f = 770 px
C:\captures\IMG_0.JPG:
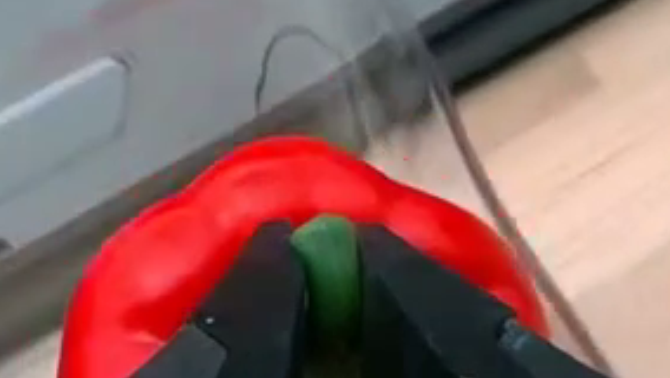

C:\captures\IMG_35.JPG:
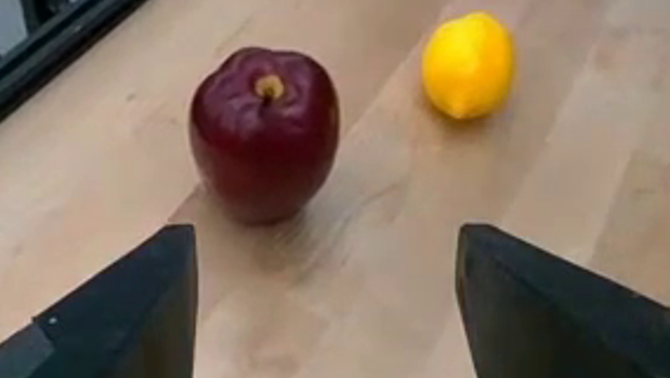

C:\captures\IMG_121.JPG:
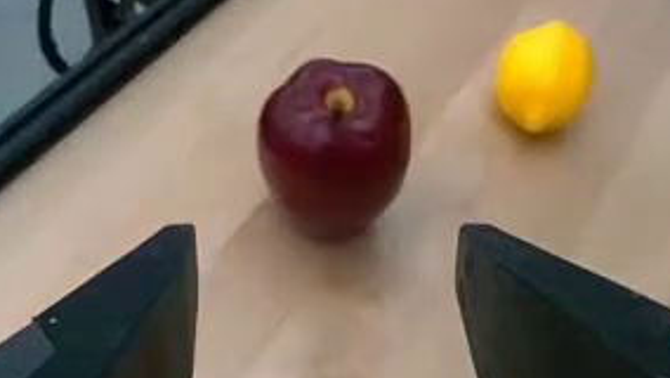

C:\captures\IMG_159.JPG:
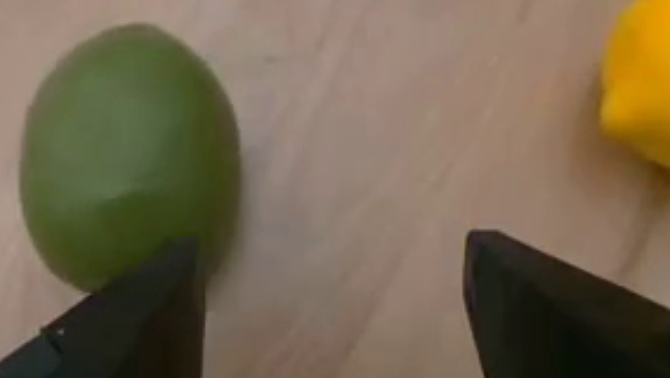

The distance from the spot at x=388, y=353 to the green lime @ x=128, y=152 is 3.2 in.
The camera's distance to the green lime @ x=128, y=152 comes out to 5.8 in.
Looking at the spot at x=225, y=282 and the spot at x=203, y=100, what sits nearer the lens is the spot at x=203, y=100.
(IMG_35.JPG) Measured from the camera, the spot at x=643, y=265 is 15.9 in away.
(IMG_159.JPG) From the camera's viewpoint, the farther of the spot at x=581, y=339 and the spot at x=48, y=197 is the spot at x=48, y=197.
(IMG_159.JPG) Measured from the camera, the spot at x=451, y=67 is 8.0 in away.
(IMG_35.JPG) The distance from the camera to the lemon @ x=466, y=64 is 16.5 in.
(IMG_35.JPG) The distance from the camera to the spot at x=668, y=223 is 16.6 in.
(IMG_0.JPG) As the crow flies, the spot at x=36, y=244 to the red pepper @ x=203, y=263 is 4.8 in.
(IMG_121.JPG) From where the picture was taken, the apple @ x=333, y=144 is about 12.7 in away.
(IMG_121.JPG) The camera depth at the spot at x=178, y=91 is 17.1 in.
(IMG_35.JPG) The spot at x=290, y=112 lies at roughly 13.0 in from the camera.
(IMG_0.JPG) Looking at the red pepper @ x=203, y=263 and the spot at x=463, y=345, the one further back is the red pepper @ x=203, y=263.
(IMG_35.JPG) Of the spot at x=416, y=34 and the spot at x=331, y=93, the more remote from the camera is the spot at x=416, y=34.
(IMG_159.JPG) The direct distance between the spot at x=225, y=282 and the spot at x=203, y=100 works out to 1.9 in.
